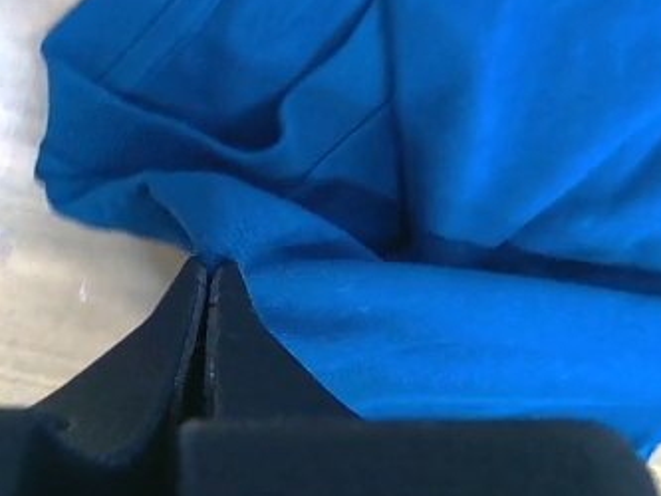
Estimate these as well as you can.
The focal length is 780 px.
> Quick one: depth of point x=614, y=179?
Close to 0.247 meters.
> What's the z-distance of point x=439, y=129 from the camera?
About 0.218 meters.
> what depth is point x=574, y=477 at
Looks like 0.033 meters.
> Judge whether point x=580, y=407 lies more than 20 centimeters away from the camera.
yes
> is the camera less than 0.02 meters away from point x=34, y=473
no
